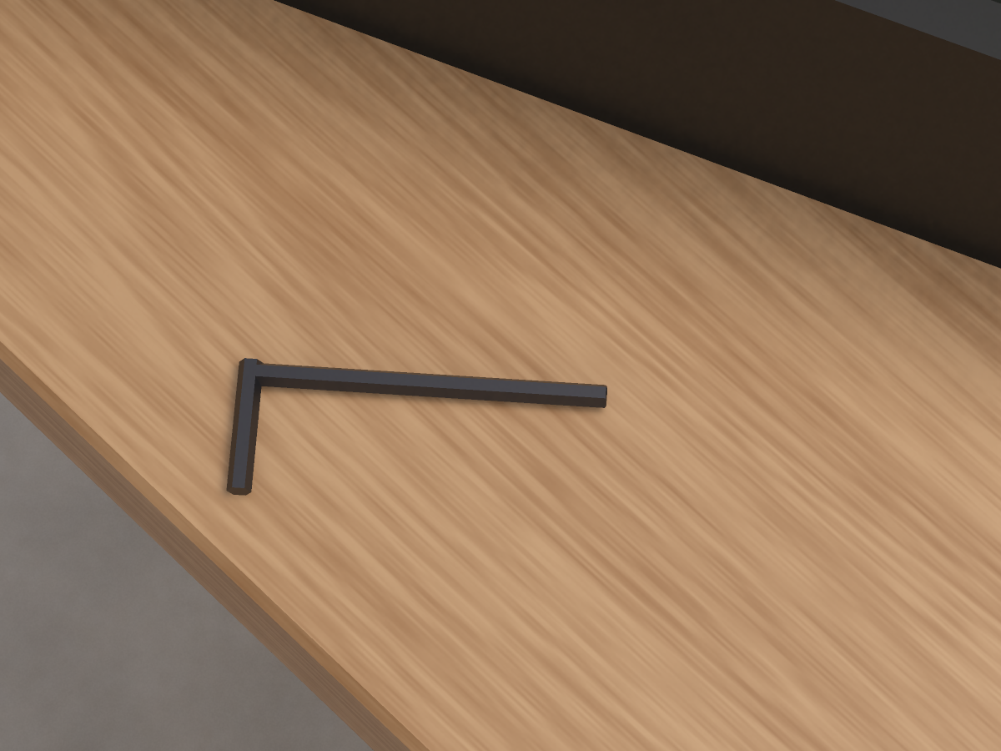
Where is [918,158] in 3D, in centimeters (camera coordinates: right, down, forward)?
(7.5, -3.9, 56.6)

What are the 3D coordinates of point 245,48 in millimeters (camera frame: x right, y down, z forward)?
(-49, -63, 606)

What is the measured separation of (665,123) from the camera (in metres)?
0.593

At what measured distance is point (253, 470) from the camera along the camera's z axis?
57.2 centimetres

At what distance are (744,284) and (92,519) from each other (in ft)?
2.389

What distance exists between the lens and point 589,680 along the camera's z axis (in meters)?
0.561

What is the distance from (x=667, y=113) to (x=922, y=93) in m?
0.061

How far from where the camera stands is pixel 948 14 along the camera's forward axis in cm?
52.7

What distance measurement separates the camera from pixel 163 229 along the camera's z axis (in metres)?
0.592

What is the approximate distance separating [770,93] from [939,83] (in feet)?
0.124

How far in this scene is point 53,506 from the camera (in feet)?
4.213

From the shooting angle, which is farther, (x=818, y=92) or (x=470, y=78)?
(x=470, y=78)

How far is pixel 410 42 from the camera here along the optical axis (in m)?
0.604

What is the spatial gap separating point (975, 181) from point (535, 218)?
0.276 ft

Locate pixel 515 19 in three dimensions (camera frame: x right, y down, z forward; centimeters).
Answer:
(0.3, -6.6, 57.9)

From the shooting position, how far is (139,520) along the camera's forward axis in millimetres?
595

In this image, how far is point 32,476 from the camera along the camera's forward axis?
1.289 meters

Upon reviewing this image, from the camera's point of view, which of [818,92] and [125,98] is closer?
[818,92]

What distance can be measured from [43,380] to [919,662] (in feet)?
0.552

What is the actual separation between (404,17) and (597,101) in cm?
4.0
